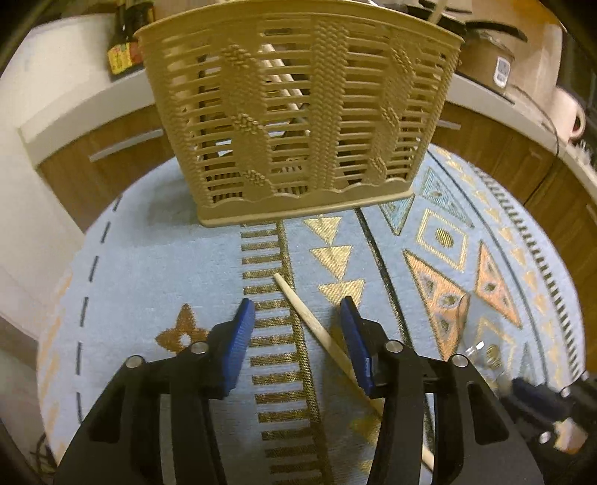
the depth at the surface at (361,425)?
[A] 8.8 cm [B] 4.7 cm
A
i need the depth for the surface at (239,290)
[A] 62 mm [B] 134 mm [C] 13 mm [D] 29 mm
B
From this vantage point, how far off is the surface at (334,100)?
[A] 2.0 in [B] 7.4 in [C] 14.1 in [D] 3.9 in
D
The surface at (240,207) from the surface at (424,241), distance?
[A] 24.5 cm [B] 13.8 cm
B
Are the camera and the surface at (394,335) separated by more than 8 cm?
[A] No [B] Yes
B
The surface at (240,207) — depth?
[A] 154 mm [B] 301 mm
A
